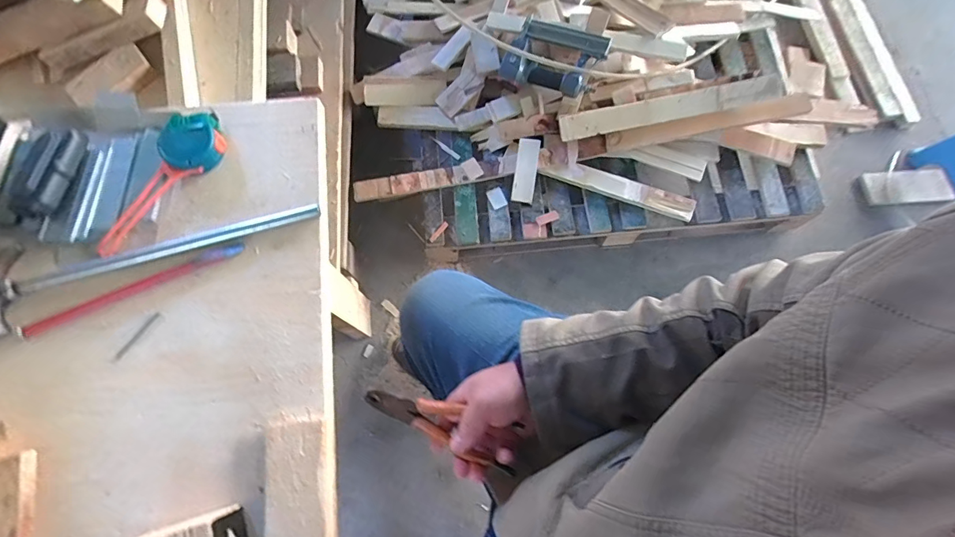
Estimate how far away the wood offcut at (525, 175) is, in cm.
108.3
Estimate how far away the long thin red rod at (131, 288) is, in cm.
50.2
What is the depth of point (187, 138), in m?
0.516
